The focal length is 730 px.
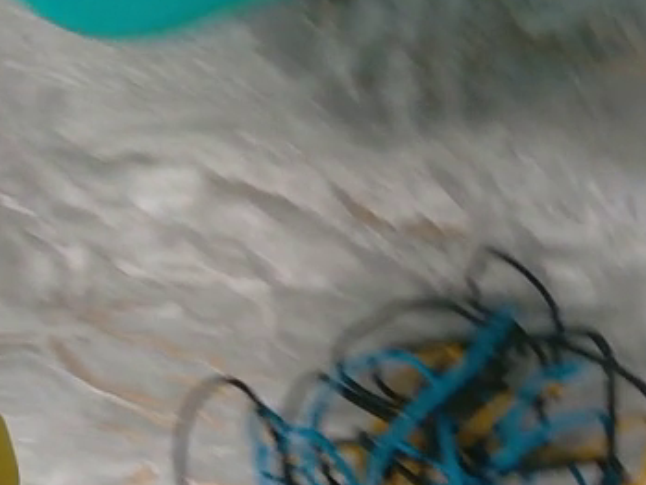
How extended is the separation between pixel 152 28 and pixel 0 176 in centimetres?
15.1

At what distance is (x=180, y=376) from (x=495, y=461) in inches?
3.78

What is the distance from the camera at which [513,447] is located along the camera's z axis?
7.92 inches

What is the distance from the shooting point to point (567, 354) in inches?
7.87

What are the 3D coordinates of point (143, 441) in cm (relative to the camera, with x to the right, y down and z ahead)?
(-5.5, 6.0, 23.2)

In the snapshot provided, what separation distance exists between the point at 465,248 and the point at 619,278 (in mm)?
43

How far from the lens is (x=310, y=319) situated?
0.22m

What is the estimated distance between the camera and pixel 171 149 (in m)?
0.23

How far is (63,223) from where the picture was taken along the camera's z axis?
237mm

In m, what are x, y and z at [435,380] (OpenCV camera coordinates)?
(0.031, 0.037, 0.201)

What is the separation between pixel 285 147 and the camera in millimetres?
218

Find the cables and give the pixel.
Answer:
(443, 460)

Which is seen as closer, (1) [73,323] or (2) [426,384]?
(2) [426,384]

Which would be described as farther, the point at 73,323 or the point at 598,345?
the point at 73,323

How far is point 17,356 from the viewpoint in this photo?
24.2cm

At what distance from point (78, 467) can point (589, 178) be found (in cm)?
17.8

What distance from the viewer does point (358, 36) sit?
0.694 ft
